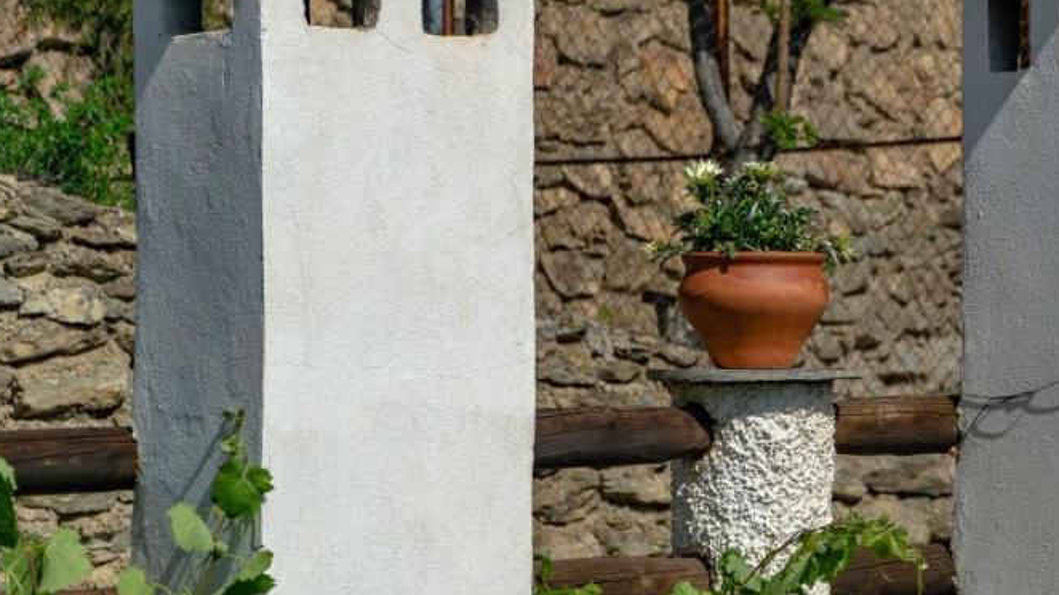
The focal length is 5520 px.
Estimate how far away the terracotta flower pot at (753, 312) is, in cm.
1008.6
